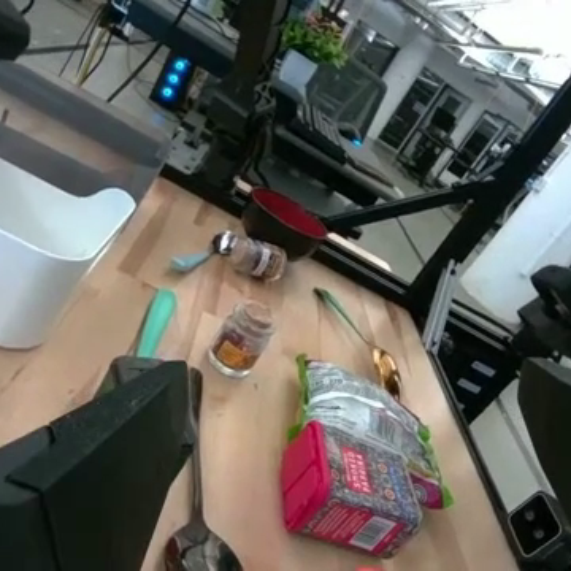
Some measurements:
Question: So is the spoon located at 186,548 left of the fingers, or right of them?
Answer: left

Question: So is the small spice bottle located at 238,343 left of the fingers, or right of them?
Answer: left

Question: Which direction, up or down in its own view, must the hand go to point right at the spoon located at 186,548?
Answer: down

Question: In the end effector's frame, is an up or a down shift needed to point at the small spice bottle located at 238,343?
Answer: down

